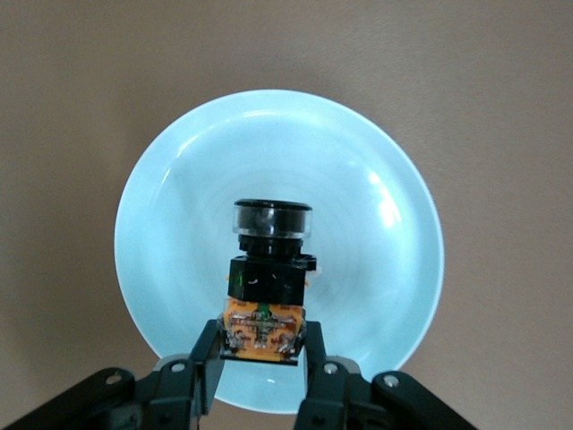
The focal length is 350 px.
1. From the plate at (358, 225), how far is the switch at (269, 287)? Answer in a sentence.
I get 7.4 cm.
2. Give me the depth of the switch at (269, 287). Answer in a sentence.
The switch at (269, 287) sits about 14.4 cm away.
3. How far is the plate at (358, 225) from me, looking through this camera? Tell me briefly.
19.6 cm from the camera.
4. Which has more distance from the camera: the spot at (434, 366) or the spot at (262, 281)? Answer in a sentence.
It would be the spot at (434, 366).
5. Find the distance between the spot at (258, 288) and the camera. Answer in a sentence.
The depth is 14.5 cm.
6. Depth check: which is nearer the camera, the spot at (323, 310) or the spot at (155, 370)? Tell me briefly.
The spot at (155, 370), it seems.
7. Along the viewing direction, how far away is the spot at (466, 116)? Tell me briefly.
Depth: 18.3 cm.
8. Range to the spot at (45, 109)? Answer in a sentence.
That's 21.5 cm.
